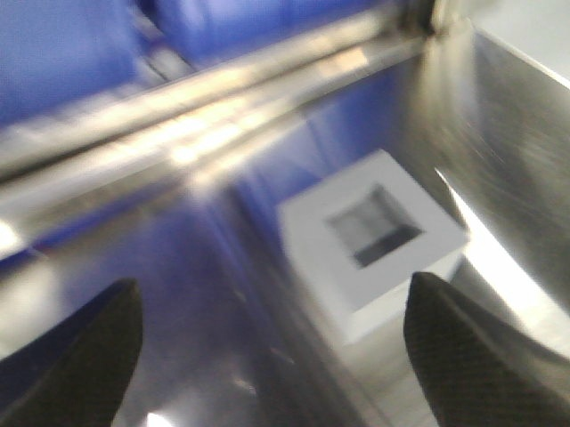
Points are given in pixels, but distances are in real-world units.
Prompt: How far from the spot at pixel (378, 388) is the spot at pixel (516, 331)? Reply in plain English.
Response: From the spot at pixel (516, 331) to the spot at pixel (378, 388) it is 24.7 cm.

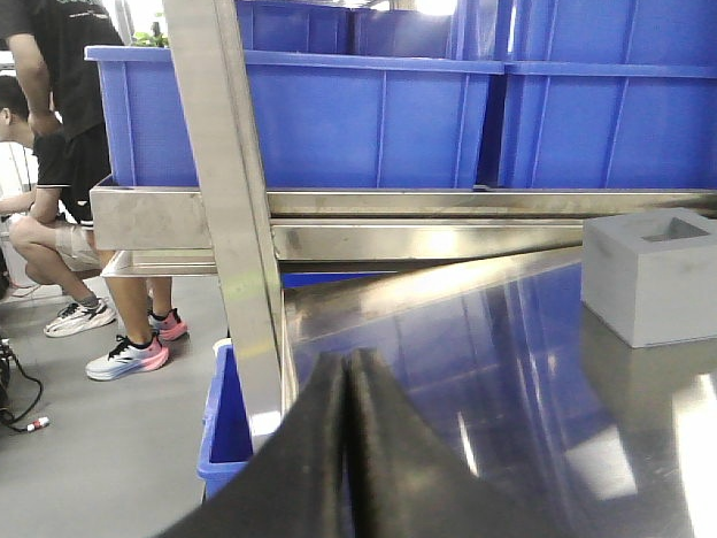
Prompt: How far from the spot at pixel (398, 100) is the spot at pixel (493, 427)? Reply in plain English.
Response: From the spot at pixel (493, 427) to the spot at pixel (398, 100) it is 41.7 cm.

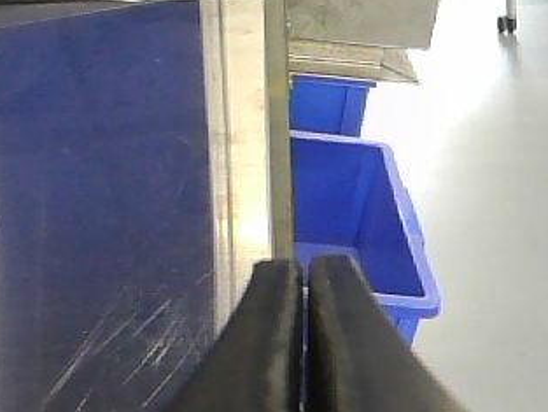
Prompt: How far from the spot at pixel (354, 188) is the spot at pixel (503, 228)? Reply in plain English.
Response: From the spot at pixel (503, 228) to the spot at pixel (354, 188) it is 50.8 cm.

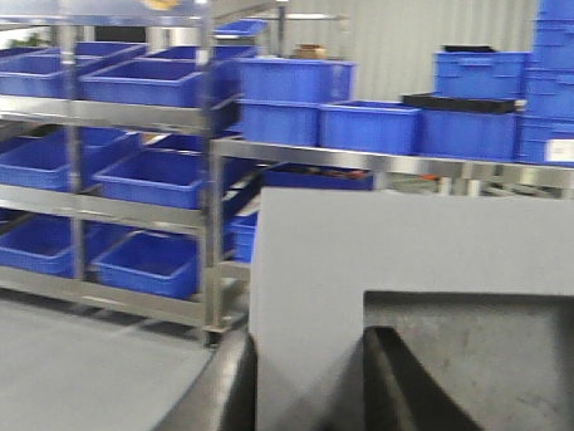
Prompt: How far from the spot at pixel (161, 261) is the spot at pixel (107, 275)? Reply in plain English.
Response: From the spot at pixel (107, 275) to the spot at pixel (161, 261) it is 29.4 cm.

